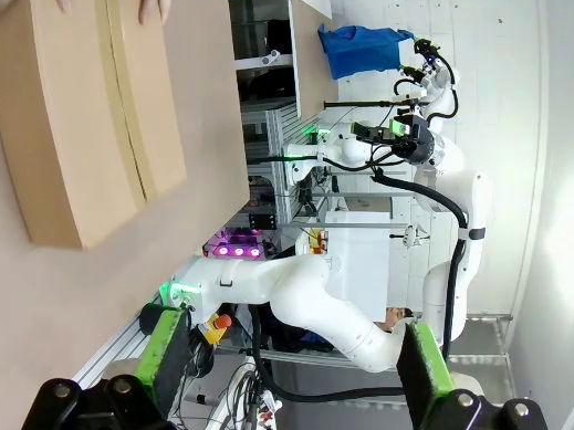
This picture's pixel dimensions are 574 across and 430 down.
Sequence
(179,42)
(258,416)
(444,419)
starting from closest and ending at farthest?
(444,419)
(179,42)
(258,416)

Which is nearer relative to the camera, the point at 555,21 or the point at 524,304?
the point at 555,21

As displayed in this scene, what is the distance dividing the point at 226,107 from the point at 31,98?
66.6 centimetres

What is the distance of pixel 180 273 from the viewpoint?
985 mm

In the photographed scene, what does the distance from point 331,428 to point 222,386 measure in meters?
2.086

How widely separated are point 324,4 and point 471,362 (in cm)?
358.3

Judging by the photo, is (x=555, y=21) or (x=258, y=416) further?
(x=555, y=21)

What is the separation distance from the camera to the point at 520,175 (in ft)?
10.853

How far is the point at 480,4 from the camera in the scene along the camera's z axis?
287.3 cm

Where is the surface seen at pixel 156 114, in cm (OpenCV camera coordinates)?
(-18.6, -14.6, 54.4)

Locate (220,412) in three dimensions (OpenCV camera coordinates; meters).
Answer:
(-0.186, 0.568, 1.046)

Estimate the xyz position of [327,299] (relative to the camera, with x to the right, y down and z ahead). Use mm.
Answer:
(95, 193, 910)

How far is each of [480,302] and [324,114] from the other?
265.6 cm

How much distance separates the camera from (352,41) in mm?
2101

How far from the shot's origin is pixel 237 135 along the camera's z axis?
1065 millimetres

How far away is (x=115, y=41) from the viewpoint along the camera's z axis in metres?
0.443

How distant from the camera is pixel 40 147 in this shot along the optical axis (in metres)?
0.377

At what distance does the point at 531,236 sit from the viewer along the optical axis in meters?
3.453

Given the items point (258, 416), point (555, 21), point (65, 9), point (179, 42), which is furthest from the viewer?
point (555, 21)

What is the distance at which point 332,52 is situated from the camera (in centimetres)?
216.4

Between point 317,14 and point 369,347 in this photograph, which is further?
point 317,14

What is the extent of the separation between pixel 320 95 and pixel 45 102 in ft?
6.129

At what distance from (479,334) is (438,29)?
309.2cm
